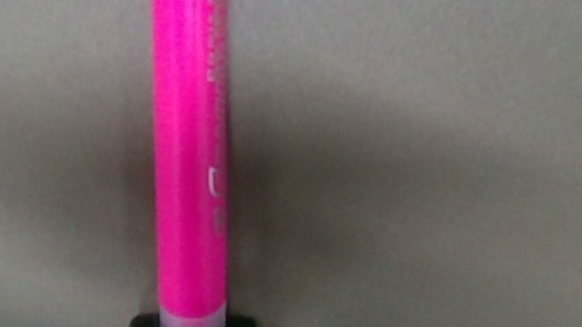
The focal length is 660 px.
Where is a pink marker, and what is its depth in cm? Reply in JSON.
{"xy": [189, 87], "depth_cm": 12.8}
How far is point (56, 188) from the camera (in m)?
0.147
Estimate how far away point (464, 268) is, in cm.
15.2
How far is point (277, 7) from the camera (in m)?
0.139
